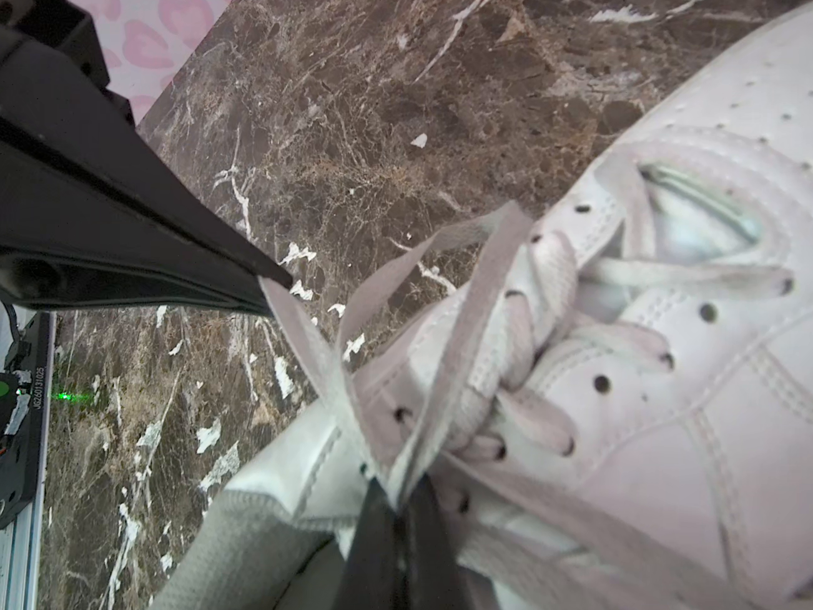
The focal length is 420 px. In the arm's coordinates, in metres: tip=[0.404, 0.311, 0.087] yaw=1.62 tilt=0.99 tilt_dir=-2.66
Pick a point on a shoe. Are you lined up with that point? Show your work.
Shoe: at (701, 374)
Where the gripper would land, going straight down: (393, 500)
Offset right in the picture ≈ 0.064 m
Offset up in the picture ≈ 0.023 m
Picture right, in the arm's axes = (cos(yaw), sin(yaw)) = (cos(1.62), sin(1.62)) = (-0.049, 0.999)
Picture up, in the arm's axes = (-sin(yaw), cos(yaw)) = (-0.999, -0.049)
Move = offset right * picture right + offset up * picture up = 0.064 * (-0.049, 0.999) + 0.023 * (-0.999, -0.049) = (-0.026, 0.063) m
Goal = tip + move = (0.404, 0.311) + (-0.026, 0.063) = (0.378, 0.374) m
Length of the move = sqrt((-0.026)^2 + 0.063^2) = 0.068 m
Lined up (within 0.02 m)? 0.068 >= 0.02, so no
